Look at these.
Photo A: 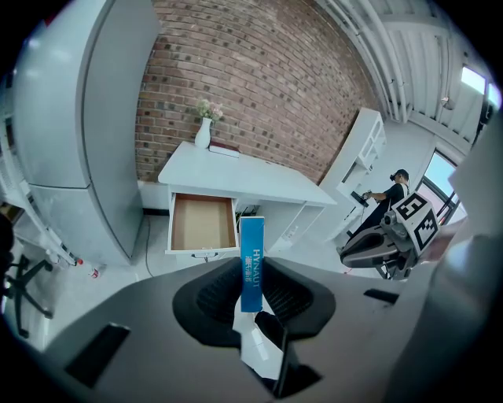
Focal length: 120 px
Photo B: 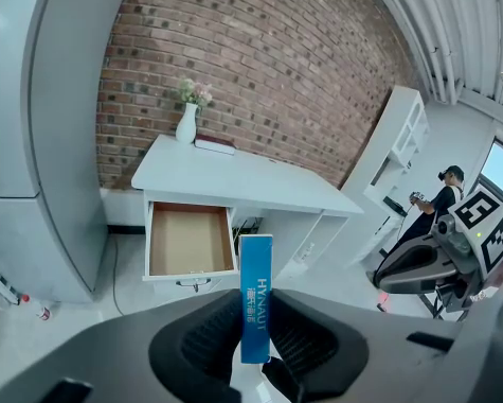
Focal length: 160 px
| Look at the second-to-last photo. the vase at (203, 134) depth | 758 mm. |
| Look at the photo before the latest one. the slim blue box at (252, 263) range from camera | 107 mm. |
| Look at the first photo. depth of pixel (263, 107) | 883 mm. |
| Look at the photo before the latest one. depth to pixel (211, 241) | 603 mm. |
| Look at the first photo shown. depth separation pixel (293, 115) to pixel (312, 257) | 415 mm. |
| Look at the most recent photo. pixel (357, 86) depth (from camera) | 1166 mm. |
